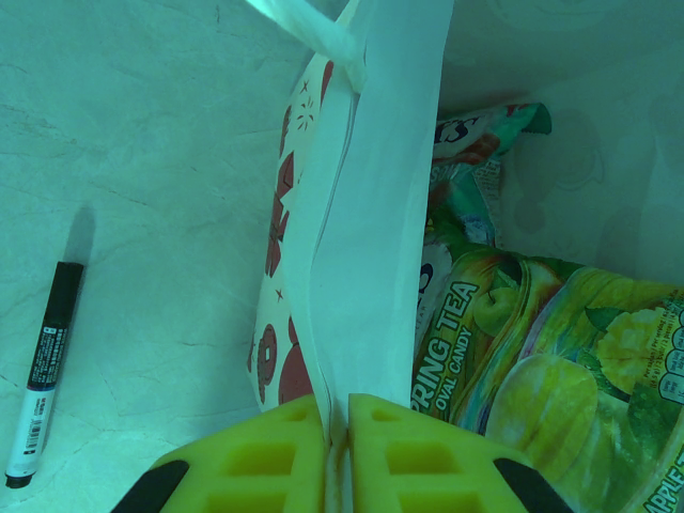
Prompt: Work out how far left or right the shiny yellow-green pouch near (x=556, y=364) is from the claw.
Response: right 79 mm

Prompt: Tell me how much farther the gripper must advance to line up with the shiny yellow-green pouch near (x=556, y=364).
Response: 50 mm

